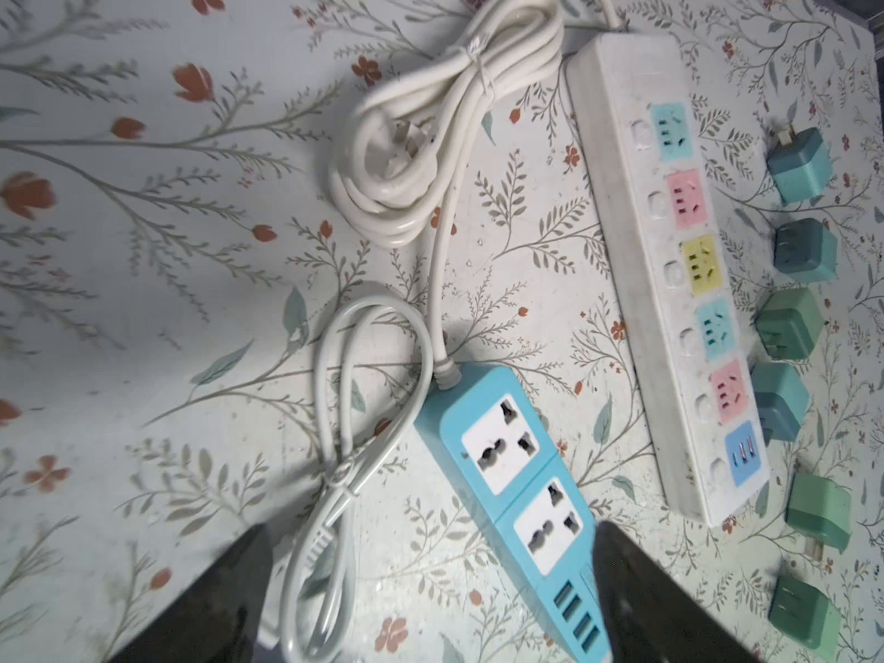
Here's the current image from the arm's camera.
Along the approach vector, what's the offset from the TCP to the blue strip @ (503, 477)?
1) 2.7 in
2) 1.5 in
1
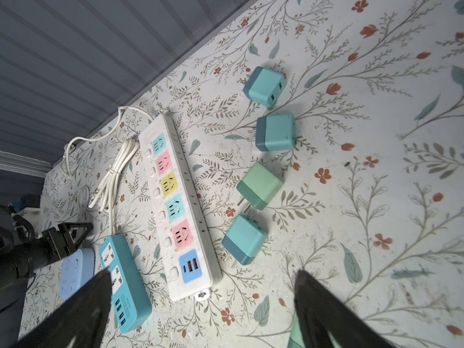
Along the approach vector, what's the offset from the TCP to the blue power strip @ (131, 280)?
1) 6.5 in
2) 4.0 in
1
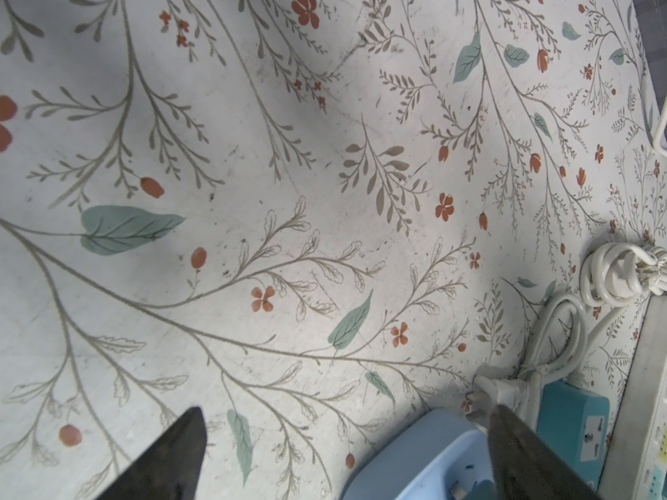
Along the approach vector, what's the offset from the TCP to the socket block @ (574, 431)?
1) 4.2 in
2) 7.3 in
1
